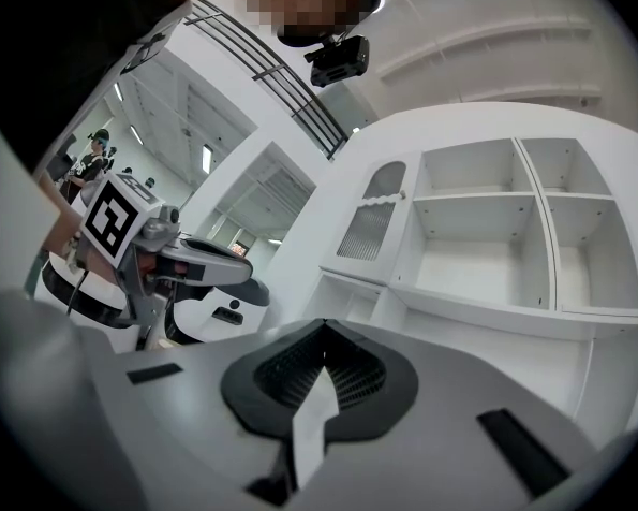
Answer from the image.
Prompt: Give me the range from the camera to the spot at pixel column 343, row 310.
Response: about 72.6 centimeters

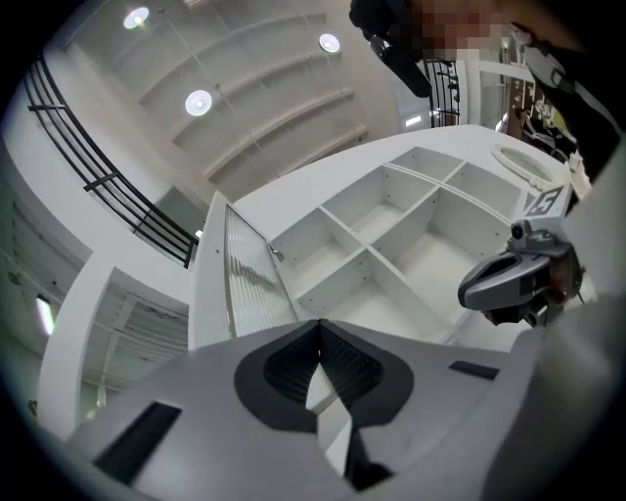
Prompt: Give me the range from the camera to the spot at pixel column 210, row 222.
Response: about 27.1 centimeters

